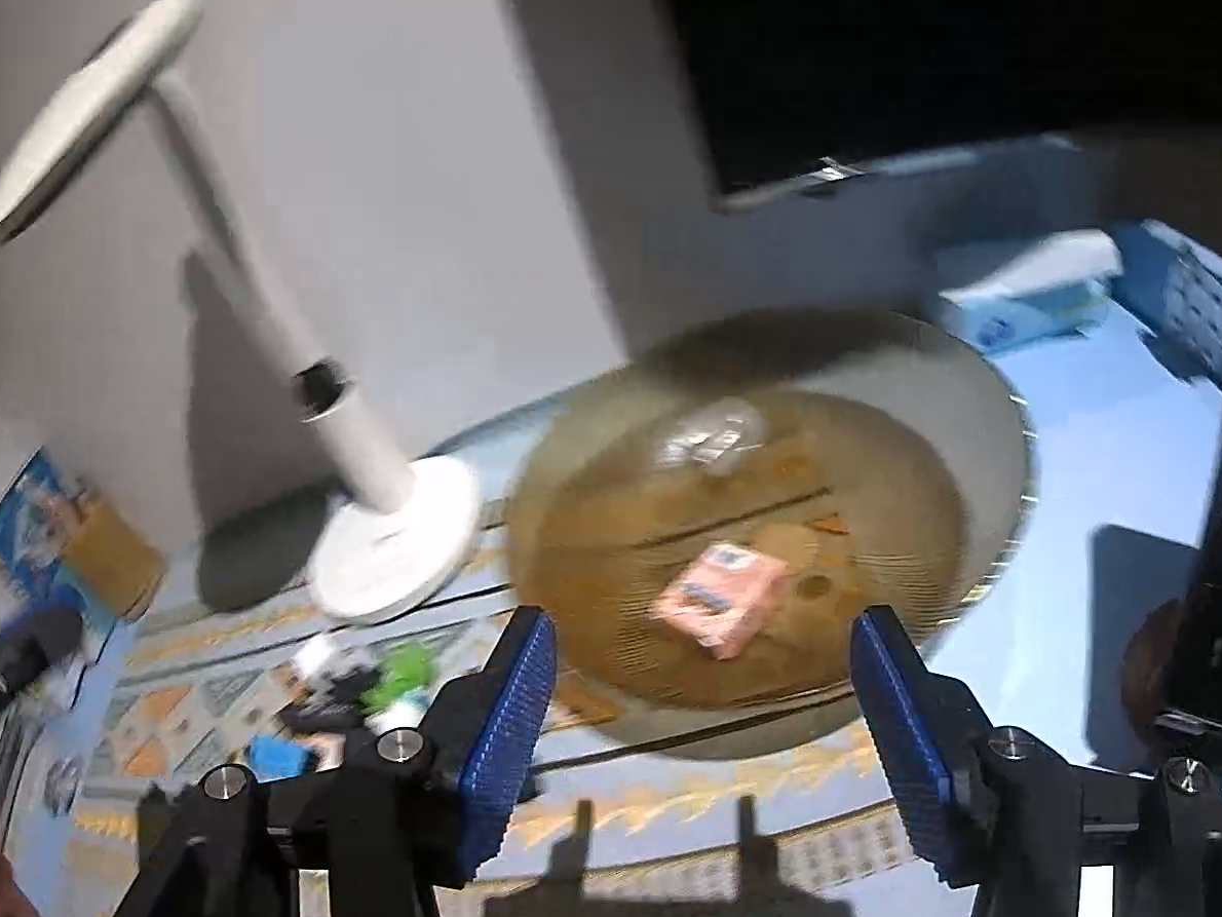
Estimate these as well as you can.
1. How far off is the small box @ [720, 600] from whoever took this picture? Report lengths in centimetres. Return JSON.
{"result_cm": 30.3}
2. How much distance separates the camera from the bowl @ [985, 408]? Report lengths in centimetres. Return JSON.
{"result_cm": 30.4}
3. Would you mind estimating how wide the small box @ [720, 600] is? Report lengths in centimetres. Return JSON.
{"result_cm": 4.7}
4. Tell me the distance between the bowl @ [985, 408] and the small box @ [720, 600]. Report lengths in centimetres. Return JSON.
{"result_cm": 16.7}
